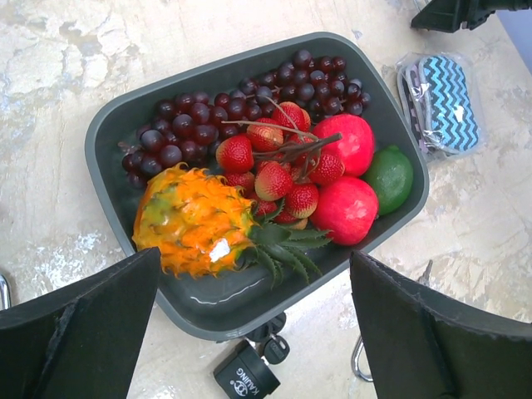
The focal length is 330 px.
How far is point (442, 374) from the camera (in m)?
0.068
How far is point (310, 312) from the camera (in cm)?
38.7
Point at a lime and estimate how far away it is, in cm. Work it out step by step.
Pixel: (388, 174)
Edges: (378, 150), (401, 204)
Apparent span = √((401 - 378)² + (204 - 150)²) = 59 px
True span ≈ 7.1 cm
Depth = focal length × true span / apparent span = 330 × 7.1 / 59 = 39.7 cm
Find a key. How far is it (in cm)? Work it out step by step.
Pixel: (276, 351)
Edges: (268, 360), (284, 339)
Apparent span = √((284 - 268)² + (360 - 339)²) = 26 px
True span ≈ 2.8 cm
Depth = focal length × true span / apparent span = 330 × 2.8 / 26 = 35.5 cm
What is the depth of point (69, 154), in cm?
33.8
